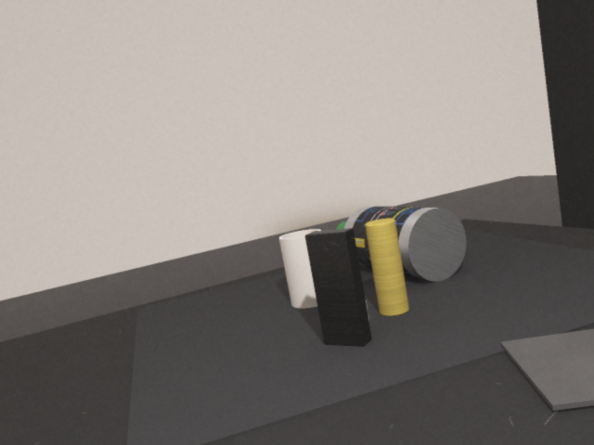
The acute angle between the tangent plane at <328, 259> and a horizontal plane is 90 deg.
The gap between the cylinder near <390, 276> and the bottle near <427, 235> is 0.045m.
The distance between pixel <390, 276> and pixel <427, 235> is 0.090m.
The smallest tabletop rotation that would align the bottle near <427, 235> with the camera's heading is 25 deg.
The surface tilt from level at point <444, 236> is 90 deg.
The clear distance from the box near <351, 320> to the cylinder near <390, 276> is 0.048m.
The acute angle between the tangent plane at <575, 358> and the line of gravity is 90 deg.
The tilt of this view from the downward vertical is 82 deg.
